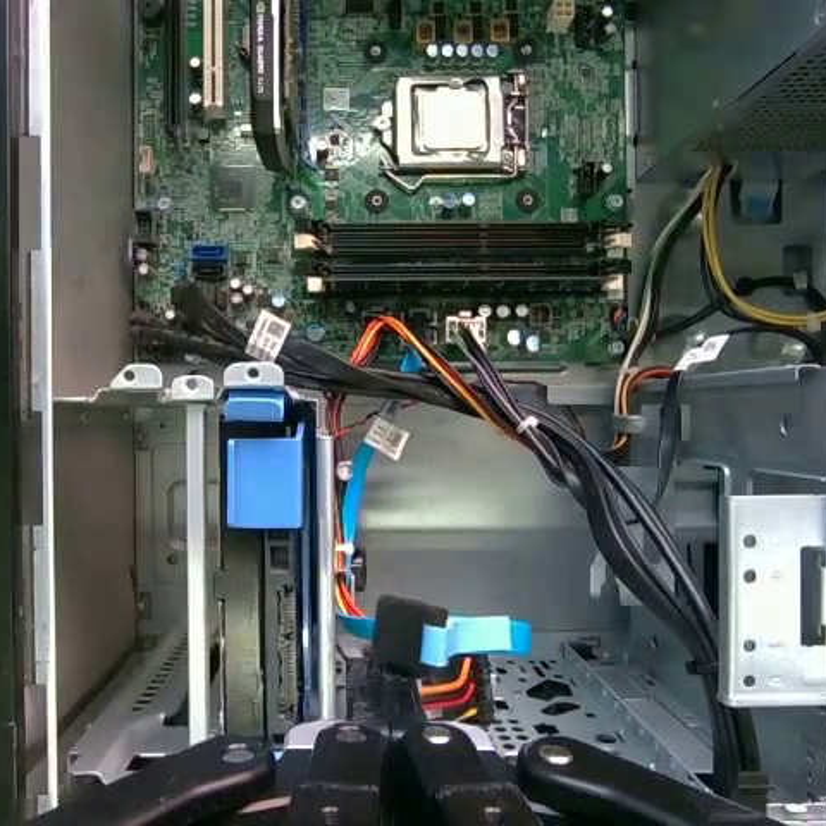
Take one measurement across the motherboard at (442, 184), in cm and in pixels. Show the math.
Real span ≈ 24.4 cm
Endpoints: (135, 184), (627, 184)
Span in pixels = 627 - 135 = 492 px
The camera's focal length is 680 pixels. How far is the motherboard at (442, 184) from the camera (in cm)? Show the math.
Depth = focal length · real span / span in pixels = 680 · 24.4 / 492 = 33.7 cm
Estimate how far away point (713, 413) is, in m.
0.260
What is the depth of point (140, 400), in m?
0.217
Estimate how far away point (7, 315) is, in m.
0.180
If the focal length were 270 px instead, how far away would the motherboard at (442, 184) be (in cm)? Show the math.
Depth = focal length · real span / span in pixels = 270 · 24.4 / 492 = 13.4 cm
